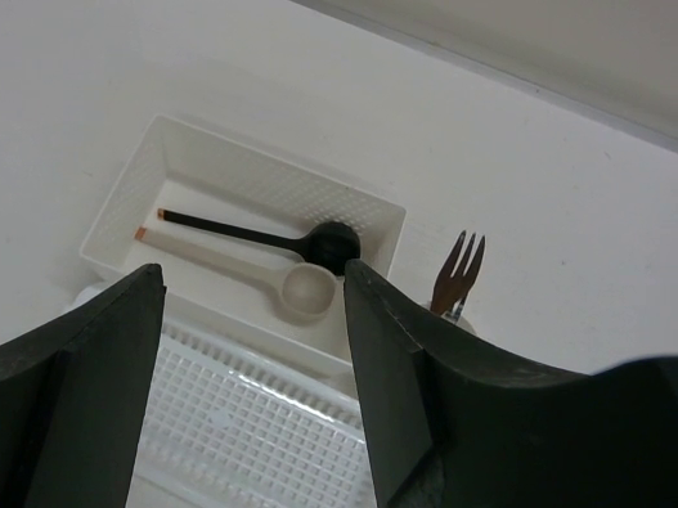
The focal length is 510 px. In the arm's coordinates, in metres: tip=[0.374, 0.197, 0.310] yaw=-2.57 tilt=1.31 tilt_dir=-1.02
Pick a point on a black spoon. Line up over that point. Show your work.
Black spoon: pixel (329, 244)
Going straight down, the gripper lands at: (238, 380)
Gap right in the image ≈ 0.071 m
Gap up in the image ≈ 0.102 m
Image right, in the arm's axes = (cos(yaw), sin(yaw)) = (cos(-2.57), sin(-2.57)) = (-0.841, -0.541)
Image up, in the arm's axes = (-sin(yaw), cos(yaw)) = (0.541, -0.841)
Move = gap right * image right + gap up * image up = 0.071 * (-0.841, -0.541) + 0.102 * (0.541, -0.841) = (-0.005, -0.124) m
New position = tip + move = (0.374, 0.197) + (-0.005, -0.124) = (0.369, 0.073) m
Length of the move = sqrt((-0.005)^2 + (-0.124)^2) = 0.124 m
Already lined up (within 0.02 m)? 0.124 >= 0.02, so no
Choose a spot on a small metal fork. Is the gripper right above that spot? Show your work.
Small metal fork: pixel (453, 286)
Going straight down, the gripper lands at: (238, 380)
Gap right in the image ≈ 0.141 m
Gap up in the image ≈ 0.049 m
Image right, in the arm's axes = (cos(yaw), sin(yaw)) = (cos(-2.57), sin(-2.57)) = (-0.841, -0.541)
Image up, in the arm's axes = (-sin(yaw), cos(yaw)) = (0.541, -0.841)
Move = gap right * image right + gap up * image up = 0.141 * (-0.841, -0.541) + 0.049 * (0.541, -0.841) = (-0.092, -0.117) m
New position = tip + move = (0.374, 0.197) + (-0.092, -0.117) = (0.282, 0.080) m
Length of the move = sqrt((-0.092)^2 + (-0.117)^2) = 0.149 m
Lined up (within 0.02 m)? 0.149 >= 0.02, so no
